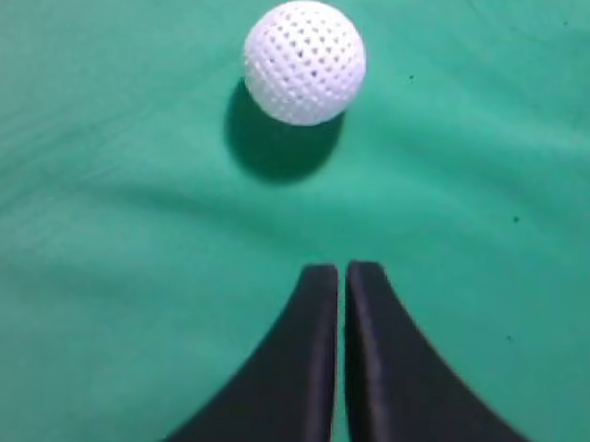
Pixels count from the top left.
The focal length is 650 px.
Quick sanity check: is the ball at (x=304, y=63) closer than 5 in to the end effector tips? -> yes
